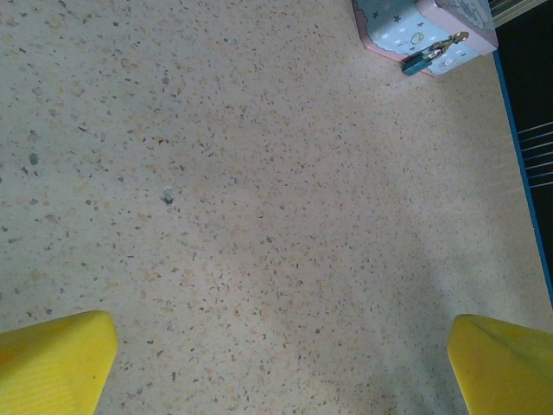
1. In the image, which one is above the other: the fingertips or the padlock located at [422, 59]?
The padlock located at [422, 59]
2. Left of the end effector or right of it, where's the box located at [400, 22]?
Right
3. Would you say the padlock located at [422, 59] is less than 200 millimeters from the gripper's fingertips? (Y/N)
N
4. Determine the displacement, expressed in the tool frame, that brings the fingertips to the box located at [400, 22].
111 millimeters right, 86 millimeters up, 297 millimeters forward
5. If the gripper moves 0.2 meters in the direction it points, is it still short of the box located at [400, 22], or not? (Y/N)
Y
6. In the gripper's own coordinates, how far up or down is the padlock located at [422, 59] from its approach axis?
51 millimeters up
